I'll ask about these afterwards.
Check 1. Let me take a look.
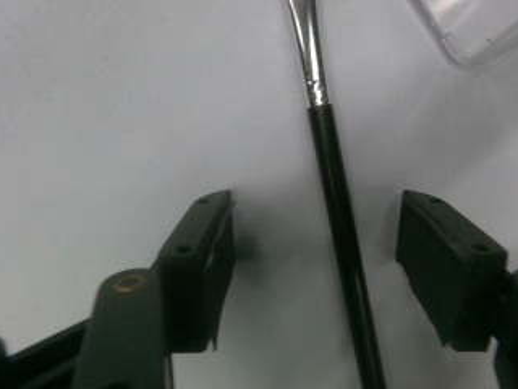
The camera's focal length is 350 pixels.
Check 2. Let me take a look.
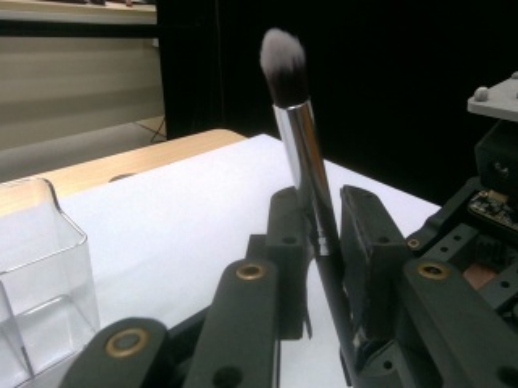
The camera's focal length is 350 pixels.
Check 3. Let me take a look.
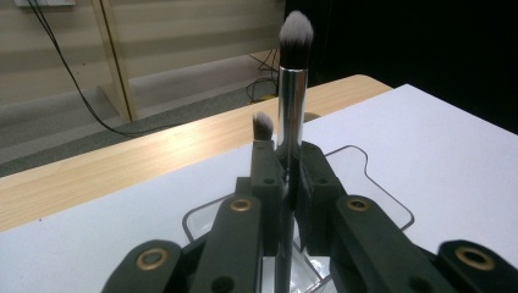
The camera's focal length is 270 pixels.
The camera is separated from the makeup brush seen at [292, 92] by 8 centimetres.
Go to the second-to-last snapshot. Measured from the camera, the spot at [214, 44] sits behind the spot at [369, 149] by 33 centimetres.
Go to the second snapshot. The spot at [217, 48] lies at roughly 137 centimetres from the camera.
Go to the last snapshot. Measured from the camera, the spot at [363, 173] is 19 centimetres away.
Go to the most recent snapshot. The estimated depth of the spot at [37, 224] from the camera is 22 centimetres.
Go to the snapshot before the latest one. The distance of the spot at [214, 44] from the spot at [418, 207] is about 115 centimetres.
